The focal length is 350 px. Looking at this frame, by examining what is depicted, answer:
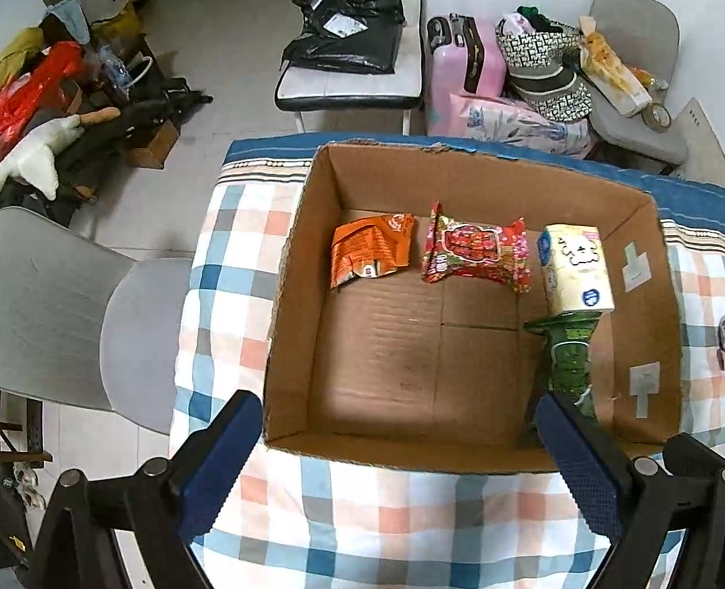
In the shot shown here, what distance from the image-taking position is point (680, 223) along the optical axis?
1.128 ft

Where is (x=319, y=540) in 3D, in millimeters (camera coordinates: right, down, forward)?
(-50, 246, 288)

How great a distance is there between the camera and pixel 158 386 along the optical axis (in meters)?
0.672

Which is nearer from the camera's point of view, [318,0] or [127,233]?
[318,0]

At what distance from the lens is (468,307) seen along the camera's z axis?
347 mm

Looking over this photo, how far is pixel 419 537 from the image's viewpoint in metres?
0.275

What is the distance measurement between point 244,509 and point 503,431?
10.96 inches

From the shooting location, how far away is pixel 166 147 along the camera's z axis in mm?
1425

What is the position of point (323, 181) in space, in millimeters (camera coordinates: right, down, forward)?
(-38, -105, 315)

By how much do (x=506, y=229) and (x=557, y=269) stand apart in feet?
0.229

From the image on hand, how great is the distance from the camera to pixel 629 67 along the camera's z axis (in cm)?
74.7

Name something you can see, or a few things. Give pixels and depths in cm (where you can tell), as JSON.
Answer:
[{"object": "orange snack bag", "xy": [372, 251], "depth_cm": 32.4}, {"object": "black bag", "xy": [349, 35], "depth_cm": 85.8}, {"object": "grey chair", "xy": [53, 314]}, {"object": "white tissue pack", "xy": [578, 269], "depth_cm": 29.6}, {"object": "red snack bag", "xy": [475, 251], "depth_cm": 33.4}, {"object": "open cardboard box", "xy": [292, 303], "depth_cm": 27.6}]

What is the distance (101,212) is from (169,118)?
0.586 metres

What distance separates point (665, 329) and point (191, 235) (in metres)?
1.460

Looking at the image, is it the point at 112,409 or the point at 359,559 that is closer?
the point at 359,559

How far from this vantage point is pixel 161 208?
1.350 m

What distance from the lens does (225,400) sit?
0.342 meters

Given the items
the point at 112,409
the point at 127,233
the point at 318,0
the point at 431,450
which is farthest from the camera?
the point at 127,233
